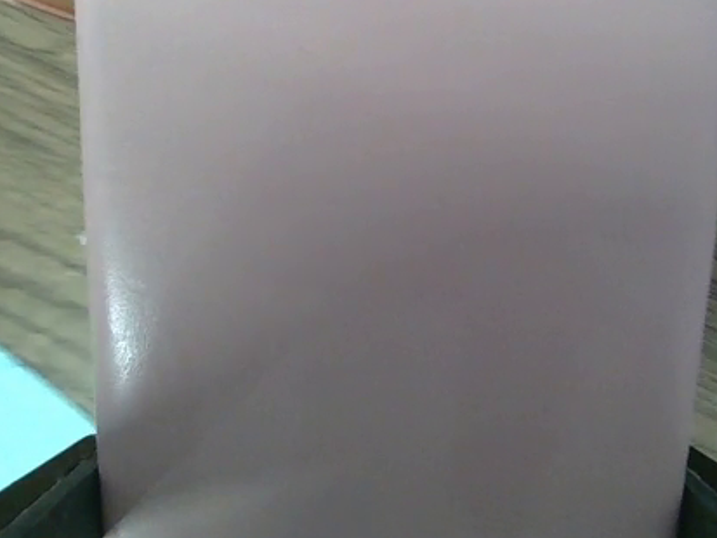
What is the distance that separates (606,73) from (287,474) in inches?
2.29

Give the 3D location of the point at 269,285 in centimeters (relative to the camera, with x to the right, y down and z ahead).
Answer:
(-1.0, 0.2, 7.6)

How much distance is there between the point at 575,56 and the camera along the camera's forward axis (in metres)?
0.072

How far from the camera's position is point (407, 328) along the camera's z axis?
0.255ft

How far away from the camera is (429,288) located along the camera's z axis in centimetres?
7.7

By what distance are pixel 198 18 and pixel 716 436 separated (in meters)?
0.124

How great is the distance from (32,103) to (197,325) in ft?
0.356

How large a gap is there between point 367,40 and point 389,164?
0.013 meters

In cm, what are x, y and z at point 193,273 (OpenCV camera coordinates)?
(-1.8, 0.0, 7.6)

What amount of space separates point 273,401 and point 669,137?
0.054 meters

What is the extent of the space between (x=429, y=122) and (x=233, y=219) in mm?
24

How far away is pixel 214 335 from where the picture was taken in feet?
0.254

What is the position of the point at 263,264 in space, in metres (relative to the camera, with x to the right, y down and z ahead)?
(-0.011, -0.001, 0.076)

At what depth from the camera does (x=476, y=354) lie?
0.078 metres

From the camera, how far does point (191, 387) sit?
7.9 centimetres

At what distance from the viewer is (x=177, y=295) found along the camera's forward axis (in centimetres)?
7.6

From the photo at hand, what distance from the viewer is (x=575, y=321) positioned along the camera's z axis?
78 mm

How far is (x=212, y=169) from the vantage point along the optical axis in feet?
0.242
